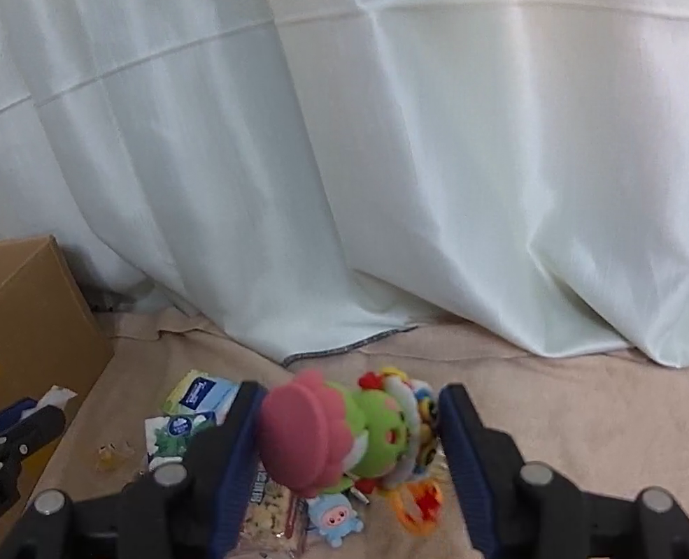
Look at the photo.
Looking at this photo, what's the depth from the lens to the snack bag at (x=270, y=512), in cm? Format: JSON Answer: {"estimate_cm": 23.9}
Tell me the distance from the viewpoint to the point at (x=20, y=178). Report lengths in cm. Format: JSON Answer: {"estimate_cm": 34.5}
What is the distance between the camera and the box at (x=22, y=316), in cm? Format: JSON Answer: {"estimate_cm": 31.8}
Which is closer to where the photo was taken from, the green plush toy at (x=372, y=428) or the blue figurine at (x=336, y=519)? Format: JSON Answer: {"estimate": "green plush toy"}
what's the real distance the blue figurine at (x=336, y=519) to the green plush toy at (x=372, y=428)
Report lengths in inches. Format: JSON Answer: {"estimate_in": 7.0}
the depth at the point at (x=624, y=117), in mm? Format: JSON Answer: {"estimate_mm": 229}
